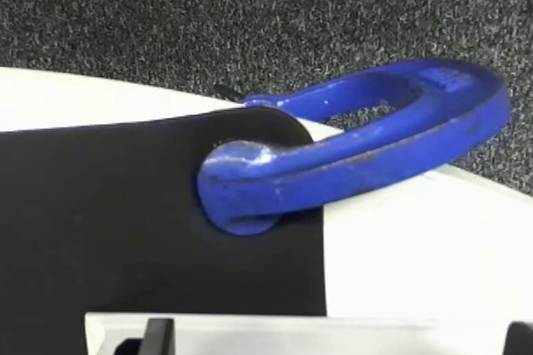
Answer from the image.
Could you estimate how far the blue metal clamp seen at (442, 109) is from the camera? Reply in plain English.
The depth of the blue metal clamp seen at (442, 109) is 0.165 meters.
